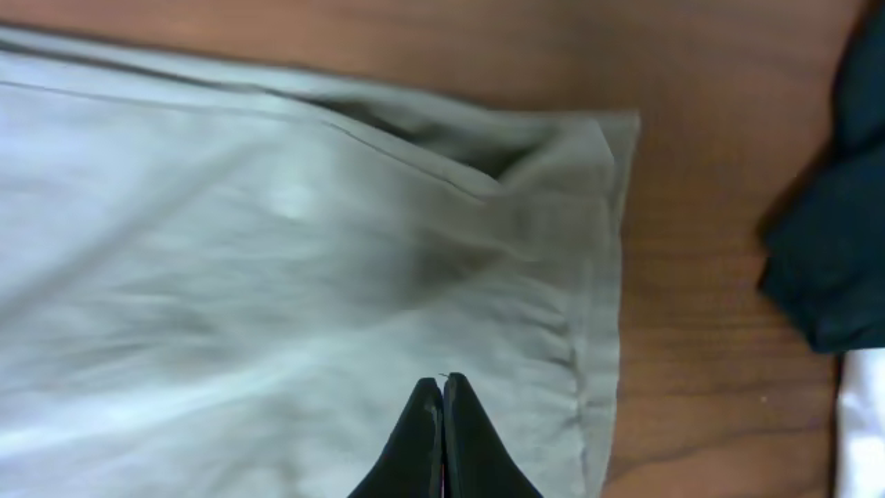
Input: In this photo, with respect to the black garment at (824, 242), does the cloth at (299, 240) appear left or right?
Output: Left
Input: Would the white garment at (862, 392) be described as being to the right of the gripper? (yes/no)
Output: Yes
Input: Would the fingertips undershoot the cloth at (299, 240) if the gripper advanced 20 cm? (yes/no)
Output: No
